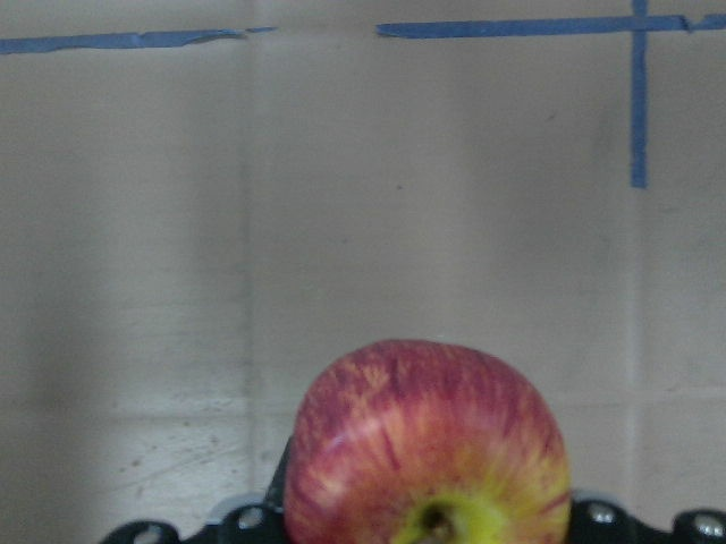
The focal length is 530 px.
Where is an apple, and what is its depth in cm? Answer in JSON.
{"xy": [424, 442], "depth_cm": 10.5}
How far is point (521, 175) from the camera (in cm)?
33.5
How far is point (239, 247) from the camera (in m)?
0.34
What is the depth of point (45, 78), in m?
0.33
